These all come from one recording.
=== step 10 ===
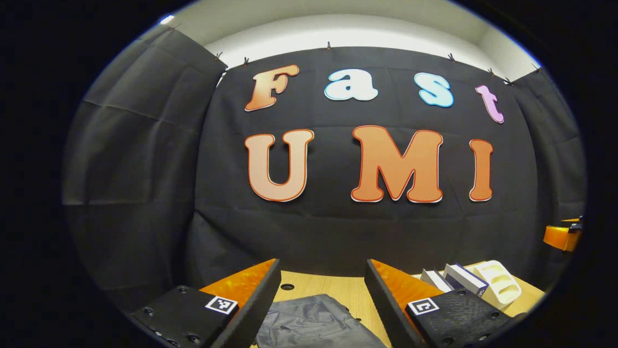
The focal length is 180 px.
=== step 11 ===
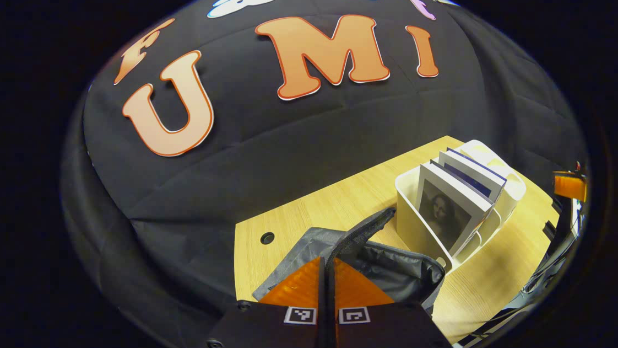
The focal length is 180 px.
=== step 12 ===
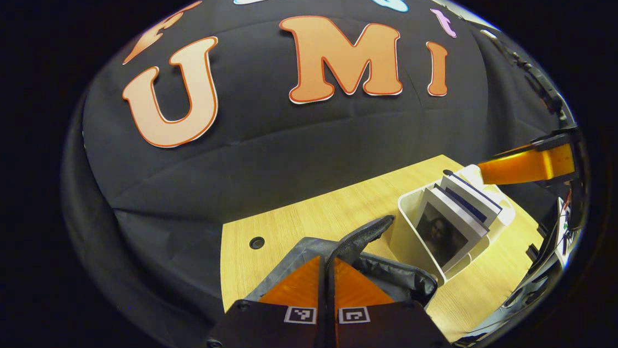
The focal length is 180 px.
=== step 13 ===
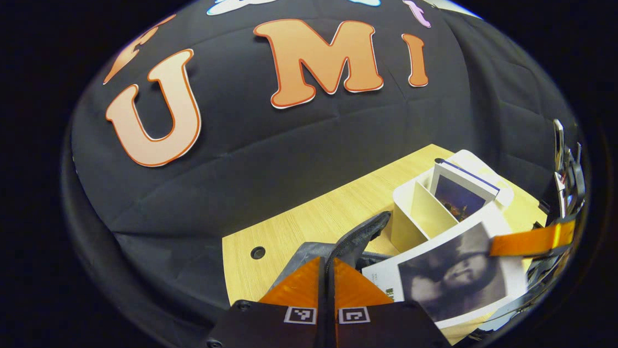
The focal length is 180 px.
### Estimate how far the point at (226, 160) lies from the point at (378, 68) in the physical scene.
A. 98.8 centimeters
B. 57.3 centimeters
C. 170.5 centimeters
B.

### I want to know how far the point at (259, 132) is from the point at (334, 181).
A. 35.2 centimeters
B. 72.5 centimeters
A.

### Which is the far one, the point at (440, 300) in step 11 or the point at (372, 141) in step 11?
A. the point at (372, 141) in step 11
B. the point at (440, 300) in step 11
A.

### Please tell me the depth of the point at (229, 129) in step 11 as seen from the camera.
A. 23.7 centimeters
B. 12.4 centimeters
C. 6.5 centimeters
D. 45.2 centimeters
D.

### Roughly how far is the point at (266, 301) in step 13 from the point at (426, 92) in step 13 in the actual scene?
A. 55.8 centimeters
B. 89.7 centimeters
B.

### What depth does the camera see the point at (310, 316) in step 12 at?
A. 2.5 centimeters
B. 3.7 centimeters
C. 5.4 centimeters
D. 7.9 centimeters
C.

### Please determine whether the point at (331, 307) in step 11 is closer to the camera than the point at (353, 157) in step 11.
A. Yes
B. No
A.

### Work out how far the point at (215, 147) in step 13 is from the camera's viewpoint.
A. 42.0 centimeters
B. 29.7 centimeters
A.

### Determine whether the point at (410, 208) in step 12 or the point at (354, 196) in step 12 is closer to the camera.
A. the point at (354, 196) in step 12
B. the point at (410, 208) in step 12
B.

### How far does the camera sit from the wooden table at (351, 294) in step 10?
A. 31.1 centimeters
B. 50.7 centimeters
B.

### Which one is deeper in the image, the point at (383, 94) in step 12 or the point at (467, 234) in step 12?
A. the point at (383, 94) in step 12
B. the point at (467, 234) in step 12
A.

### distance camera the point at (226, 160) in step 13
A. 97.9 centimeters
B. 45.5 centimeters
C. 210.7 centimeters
B.

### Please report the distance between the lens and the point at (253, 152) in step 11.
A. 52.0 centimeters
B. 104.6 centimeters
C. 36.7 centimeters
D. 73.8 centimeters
A.

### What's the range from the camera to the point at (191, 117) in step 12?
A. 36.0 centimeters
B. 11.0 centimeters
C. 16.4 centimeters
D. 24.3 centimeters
A.

